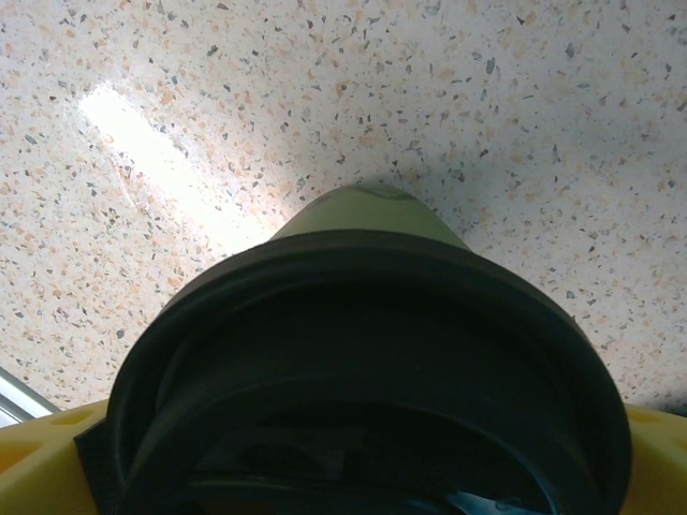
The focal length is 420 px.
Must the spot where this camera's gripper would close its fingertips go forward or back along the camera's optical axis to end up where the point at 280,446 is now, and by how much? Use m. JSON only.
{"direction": "back", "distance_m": 0.035}

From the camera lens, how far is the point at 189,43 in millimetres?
147

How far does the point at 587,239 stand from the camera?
165mm

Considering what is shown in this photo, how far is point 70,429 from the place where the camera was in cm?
7.4

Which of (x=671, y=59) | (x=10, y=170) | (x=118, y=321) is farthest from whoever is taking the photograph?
(x=118, y=321)

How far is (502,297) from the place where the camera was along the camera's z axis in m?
0.06

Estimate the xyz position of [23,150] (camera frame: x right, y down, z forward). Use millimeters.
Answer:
(-128, -44, 165)

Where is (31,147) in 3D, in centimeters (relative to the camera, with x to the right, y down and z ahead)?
(-12.4, -4.5, 16.4)

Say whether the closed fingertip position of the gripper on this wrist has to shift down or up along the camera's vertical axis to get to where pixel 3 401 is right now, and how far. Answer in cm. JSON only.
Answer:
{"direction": "down", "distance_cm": 3.8}

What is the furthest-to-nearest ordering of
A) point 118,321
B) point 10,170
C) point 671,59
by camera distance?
point 118,321 > point 10,170 > point 671,59

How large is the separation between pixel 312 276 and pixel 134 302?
161mm

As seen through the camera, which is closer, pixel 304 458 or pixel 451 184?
pixel 304 458

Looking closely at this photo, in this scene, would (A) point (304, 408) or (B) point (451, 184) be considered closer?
(A) point (304, 408)

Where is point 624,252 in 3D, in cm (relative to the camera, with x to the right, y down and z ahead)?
(11.1, -0.4, 16.6)

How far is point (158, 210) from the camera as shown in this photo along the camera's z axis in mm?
171

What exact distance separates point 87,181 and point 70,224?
0.072 ft

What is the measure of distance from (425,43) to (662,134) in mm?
91

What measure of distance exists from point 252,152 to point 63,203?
0.08 m

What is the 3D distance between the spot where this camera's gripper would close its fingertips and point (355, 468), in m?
0.04

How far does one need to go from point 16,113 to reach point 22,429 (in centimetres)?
14.0

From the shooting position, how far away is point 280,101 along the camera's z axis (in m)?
0.15

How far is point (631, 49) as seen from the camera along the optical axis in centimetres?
13.9

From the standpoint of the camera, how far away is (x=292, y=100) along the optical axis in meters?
0.15

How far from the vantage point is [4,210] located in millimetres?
175

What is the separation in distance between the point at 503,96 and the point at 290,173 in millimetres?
82

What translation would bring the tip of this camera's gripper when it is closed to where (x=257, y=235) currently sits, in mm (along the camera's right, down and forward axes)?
(-37, -45, 80)

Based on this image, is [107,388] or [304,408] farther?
[107,388]
